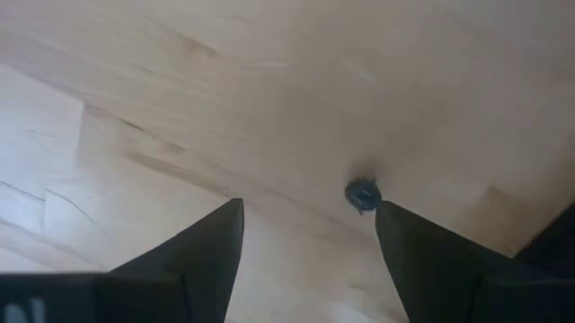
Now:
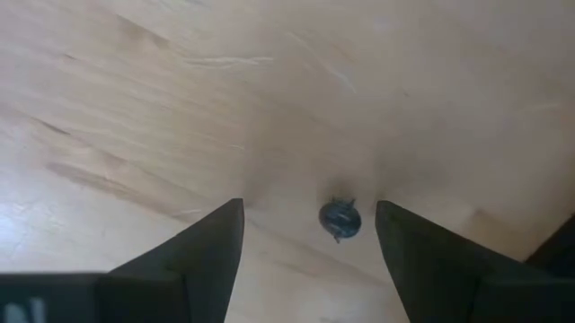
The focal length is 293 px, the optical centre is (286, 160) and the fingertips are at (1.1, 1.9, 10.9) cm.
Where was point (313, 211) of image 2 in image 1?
[339, 188]
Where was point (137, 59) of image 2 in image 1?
[194, 67]
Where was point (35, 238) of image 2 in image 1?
[117, 212]
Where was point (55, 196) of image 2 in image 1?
[132, 178]
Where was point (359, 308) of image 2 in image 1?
[380, 274]
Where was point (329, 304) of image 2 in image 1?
[353, 270]
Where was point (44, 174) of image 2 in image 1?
[124, 162]
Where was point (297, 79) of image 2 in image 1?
[323, 78]
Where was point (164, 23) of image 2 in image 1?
[216, 38]
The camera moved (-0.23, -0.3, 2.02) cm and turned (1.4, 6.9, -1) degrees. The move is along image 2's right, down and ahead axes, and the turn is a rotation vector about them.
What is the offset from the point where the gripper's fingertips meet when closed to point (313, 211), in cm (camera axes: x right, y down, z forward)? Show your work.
Same point in image 1: (339, 188)
Lens distortion: small
Without the rotation = (339, 188) rotated by (-1.4, -6.9, 1) degrees = (303, 195)
Shift in y = 195 - 211 = -16 px
Pixels from centre = 195 - 160 = 35 px
Depth = (focal length × move down - pixels from centre × move ahead) / shift = (293 × (-0.3) - 35 × 2.02) / (-16) = (-87.9 - 70.7) / (-16) = -158.6 / (-16) = 9.9 cm
Right of the camera = (x - centre x) × depth / focal length = (313 - 286) × 9.9 / 293 = 0.9 cm
Down from the camera = (y - centre y) × depth / focal length = (211 - 160) × 9.9 / 293 = 1.7 cm
Offset = (right, down, depth) - fingertips = (0.9, 1.7, 9.9) - (1.1, 1.9, 10.9) = (-0.2, -0.2, -1.0) cm
Is that point where the fingertips would close? yes
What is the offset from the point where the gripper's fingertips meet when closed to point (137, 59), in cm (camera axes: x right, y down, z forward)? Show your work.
Same point in image 1: (194, 67)
Lens distortion: small, but the point shifts too little to triangulate reliably
Depth ≈ 9.5 cm
Right of the camera = (x - centre x) × depth / focal length = (137 - 286) × 9.5 / 293 = -4.8 cm
Down from the camera = (y - centre y) × depth / focal length = (59 - 160) × 9.5 / 293 = -3.3 cm
Offset = (right, down, depth) - fingertips = (-4.8, -3.3, 9.5) - (1.1, 1.9, 10.9) = (-5.9, -5.2, -1.4) cm
Is that point where the fingertips would close? no
